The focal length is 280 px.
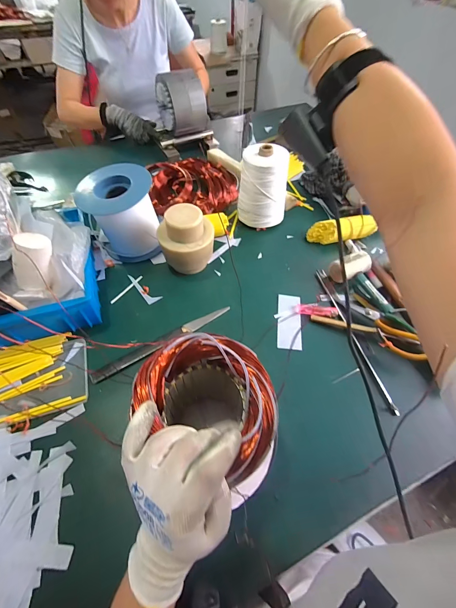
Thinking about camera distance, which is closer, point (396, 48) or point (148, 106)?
point (148, 106)

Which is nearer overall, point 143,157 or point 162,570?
point 162,570

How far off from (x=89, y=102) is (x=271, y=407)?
1.233 meters

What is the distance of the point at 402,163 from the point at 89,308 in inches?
19.04

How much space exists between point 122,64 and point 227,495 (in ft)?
4.135

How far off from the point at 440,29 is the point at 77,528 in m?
1.882

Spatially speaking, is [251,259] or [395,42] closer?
[251,259]

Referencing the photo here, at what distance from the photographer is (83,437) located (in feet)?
1.363

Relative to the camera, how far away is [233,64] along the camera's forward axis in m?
2.156

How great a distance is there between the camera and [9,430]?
41.7 cm

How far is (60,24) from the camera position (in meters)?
0.863

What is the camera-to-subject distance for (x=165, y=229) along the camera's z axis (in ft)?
1.723

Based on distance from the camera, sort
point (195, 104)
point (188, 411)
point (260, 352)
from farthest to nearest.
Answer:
1. point (195, 104)
2. point (260, 352)
3. point (188, 411)

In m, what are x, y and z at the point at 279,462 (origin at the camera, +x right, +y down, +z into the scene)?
(0.081, 0.251, 0.440)

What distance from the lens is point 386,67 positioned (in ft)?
0.759

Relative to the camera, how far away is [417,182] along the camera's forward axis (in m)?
0.216

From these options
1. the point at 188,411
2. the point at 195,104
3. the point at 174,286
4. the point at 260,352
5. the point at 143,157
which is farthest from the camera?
the point at 143,157

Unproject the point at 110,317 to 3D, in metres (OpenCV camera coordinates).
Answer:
(-0.229, 0.026, 0.539)

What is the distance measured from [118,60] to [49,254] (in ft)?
2.870

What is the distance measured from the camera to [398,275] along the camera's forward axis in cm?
23.6

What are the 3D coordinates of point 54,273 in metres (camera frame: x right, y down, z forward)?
(-0.297, -0.052, 0.478)

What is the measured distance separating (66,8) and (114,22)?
0.450 feet

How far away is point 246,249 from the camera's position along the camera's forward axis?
658mm
